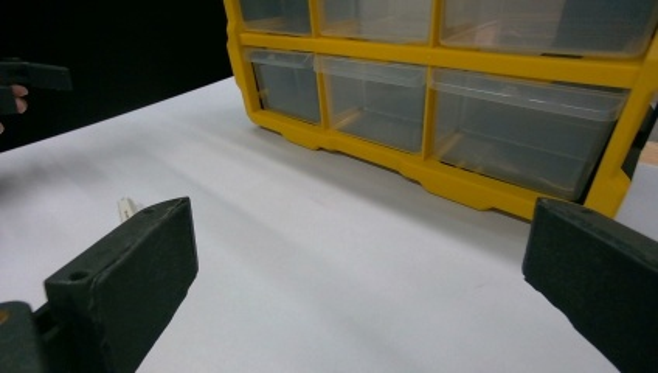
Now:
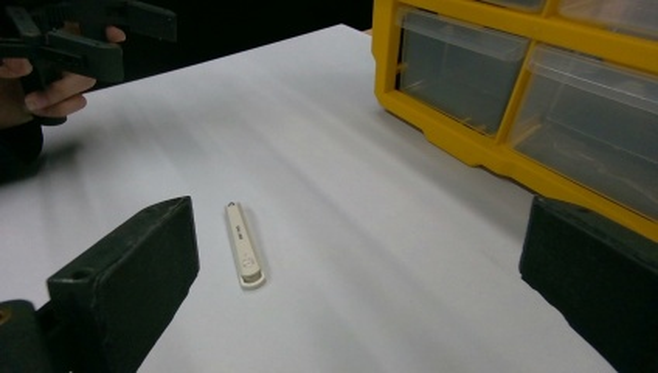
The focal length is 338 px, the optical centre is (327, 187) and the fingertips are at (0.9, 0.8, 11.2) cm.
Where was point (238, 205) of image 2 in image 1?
[128, 199]
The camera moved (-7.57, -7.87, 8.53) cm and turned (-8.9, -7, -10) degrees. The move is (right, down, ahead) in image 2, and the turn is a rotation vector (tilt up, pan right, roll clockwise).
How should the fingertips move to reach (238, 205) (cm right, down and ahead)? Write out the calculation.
Same point in image 1: (128, 199)
Lens distortion: small
Without the rotation = (128, 199) rotated by (8.9, 7, 10) degrees = (183, 118)
Parallax in y = 118 - 205 = -87 px
Pixels from centre = 118 - 187 = -69 px
Depth = (focal length · move down - pixels from centre · move ahead) / parallax = (338 · (-7.87) - (-69) · 8.53) / (-87) = (-2660.06 - (-588.57)) / (-87) = -2071.49 / (-87) = 23.8 cm
Right of the camera = (x - centre x) · depth / focal length = (238 - 327) · 23.8 / 338 = -6.3 cm
Down from the camera = (y - centre y) · depth / focal length = (205 - 187) · 23.8 / 338 = 1.3 cm
From the fingertips = (right, down, depth) - fingertips = (-6.3, 1.3, 23.8) - (0.9, 0.8, 11.2) = (-7.2, 0.5, 12.6) cm
Would closing now pinch that exact spot? no
